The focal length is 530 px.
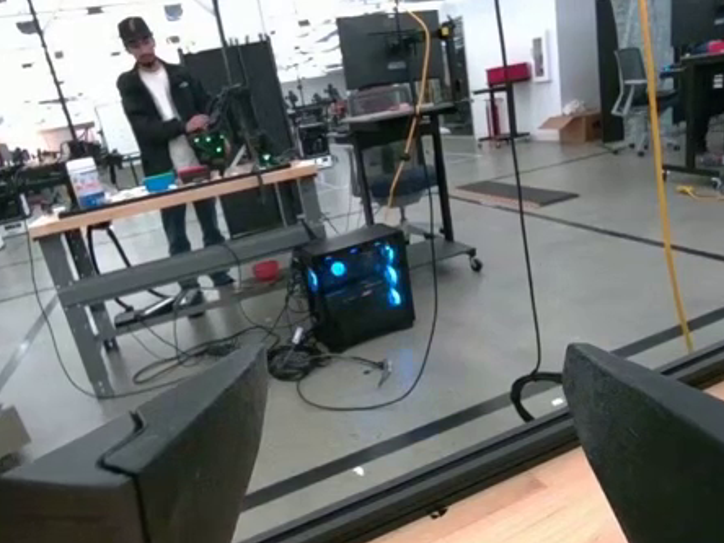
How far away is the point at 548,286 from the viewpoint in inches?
96.02

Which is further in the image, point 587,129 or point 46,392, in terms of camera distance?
point 587,129

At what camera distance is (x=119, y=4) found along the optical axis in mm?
3529

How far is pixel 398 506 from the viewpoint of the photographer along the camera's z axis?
336 millimetres

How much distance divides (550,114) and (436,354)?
371.5 cm

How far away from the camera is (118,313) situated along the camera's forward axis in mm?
2666

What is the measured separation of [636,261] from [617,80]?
2.744m

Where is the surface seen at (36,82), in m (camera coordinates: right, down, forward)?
(-2.390, -1.390, 3.851)

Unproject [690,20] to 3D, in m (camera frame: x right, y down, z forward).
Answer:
(2.004, -1.531, 3.168)

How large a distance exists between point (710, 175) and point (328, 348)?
2865 mm

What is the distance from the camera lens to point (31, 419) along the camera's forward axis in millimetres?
2107

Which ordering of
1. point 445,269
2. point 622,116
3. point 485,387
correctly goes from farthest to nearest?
point 622,116 → point 445,269 → point 485,387

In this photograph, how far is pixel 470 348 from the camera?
2.076 m

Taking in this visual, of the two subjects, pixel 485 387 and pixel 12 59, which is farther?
pixel 12 59

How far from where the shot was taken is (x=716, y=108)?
3.444 meters

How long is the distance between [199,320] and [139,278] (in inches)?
30.38

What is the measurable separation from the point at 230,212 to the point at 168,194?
3.252ft

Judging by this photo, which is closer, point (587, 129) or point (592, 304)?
point (592, 304)

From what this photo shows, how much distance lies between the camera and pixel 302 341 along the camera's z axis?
236.7 cm

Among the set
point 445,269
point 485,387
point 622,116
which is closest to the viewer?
point 485,387

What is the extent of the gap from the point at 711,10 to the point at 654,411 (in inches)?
154.98

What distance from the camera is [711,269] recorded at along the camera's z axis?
2.341 meters

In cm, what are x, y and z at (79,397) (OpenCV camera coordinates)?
(-118.9, 52.8, 221.3)
